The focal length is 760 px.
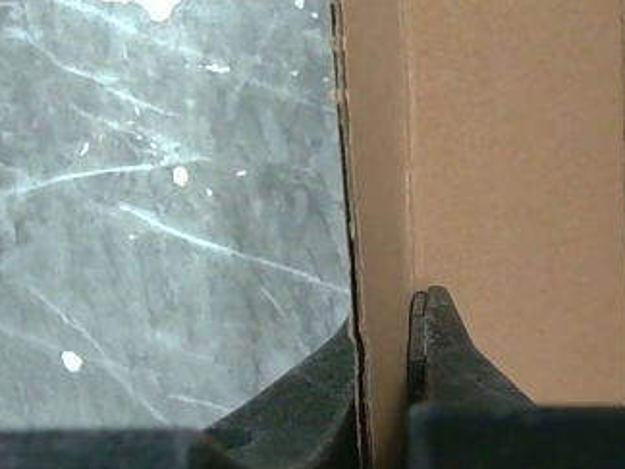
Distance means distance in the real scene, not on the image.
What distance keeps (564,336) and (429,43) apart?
8.8 cm

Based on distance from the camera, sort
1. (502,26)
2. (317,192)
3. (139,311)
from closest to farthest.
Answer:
(502,26) < (317,192) < (139,311)

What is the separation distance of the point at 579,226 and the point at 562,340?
0.032 meters

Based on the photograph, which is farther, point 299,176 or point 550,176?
point 299,176

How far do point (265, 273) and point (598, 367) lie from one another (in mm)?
191

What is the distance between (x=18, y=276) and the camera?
39.1cm

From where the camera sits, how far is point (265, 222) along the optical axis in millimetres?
362

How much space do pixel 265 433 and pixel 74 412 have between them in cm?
33.9

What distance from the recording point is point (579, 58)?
0.192 meters

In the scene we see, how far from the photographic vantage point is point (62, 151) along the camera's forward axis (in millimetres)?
377

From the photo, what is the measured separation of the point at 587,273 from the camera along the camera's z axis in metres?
0.202

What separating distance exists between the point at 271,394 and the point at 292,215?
0.262 metres

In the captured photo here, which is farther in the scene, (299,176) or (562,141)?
(299,176)

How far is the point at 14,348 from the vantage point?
1.304ft

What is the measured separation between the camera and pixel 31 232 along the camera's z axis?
386 mm

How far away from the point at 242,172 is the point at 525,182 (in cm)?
18.6

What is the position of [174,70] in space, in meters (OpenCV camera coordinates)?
(-0.062, -0.075, 0.359)

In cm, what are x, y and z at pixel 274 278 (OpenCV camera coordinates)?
(-1.6, 2.1, 36.5)

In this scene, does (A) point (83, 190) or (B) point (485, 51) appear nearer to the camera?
(B) point (485, 51)

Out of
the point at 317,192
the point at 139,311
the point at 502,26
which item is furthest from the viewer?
the point at 139,311

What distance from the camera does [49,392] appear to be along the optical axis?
1.304 ft

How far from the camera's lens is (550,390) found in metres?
0.207

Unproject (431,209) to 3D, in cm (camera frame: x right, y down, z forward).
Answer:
(3.1, -0.7, 19.6)
